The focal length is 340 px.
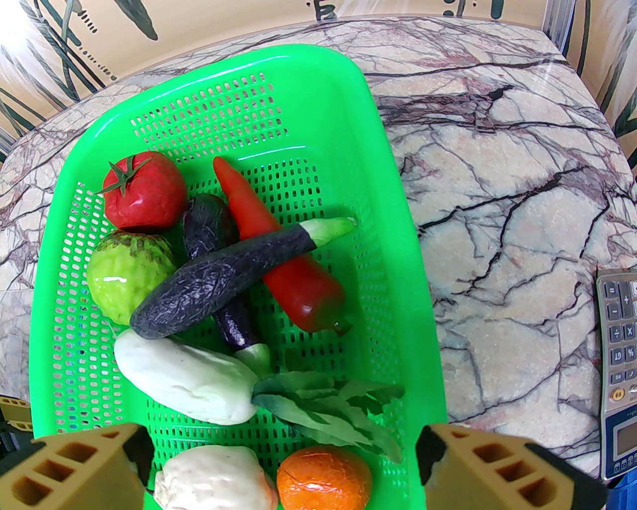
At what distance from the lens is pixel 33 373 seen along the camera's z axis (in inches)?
7.02

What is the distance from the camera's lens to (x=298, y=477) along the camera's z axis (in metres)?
0.163

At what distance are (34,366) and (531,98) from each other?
21.05 inches

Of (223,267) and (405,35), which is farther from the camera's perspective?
(405,35)

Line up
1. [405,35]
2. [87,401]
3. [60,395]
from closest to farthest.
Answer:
[60,395] → [87,401] → [405,35]

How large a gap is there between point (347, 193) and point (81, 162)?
23.5 centimetres

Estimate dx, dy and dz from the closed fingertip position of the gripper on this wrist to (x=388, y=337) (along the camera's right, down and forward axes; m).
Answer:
(0.048, -0.009, 0.068)

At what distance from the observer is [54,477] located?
0.050m

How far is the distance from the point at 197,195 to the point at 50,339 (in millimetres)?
166

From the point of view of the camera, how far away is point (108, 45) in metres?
0.409

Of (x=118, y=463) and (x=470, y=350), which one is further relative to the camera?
(x=470, y=350)

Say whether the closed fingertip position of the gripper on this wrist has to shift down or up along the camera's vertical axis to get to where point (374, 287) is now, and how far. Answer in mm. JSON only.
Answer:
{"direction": "up", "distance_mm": 33}

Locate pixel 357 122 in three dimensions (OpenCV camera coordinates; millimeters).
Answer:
(41, -79, 180)

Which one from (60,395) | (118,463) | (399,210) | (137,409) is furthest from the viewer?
(137,409)

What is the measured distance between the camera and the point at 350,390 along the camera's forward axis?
5.72 inches

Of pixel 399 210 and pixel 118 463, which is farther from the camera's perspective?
pixel 399 210

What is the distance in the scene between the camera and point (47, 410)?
0.565 ft

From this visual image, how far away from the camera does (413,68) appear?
0.307m

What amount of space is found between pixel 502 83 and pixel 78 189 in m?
0.452

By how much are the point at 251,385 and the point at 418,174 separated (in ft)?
0.693

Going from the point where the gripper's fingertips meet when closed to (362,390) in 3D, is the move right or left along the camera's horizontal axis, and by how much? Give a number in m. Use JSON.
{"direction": "right", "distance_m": 0.031}

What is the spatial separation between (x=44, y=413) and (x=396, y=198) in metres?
0.270

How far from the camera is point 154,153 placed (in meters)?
0.261

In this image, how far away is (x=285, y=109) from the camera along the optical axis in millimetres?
265

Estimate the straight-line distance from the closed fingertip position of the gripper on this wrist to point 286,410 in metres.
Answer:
0.079

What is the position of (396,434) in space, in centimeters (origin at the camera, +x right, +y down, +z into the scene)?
(5.2, 8.3, 13.6)

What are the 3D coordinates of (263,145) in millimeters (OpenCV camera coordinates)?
(-22, -103, 295)
